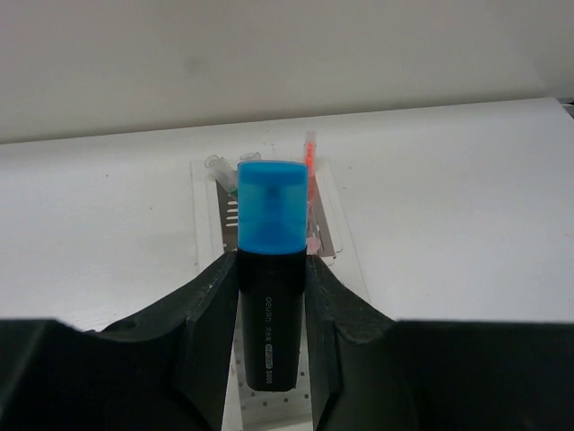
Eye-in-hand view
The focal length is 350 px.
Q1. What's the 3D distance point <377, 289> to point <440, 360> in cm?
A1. 35.3 cm.

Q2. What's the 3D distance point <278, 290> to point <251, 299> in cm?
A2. 1.2 cm.

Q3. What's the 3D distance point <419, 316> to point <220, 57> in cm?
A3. 34.0 cm.

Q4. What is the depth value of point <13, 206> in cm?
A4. 34.8 cm.

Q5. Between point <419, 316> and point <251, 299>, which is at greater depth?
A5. Point <419, 316>.

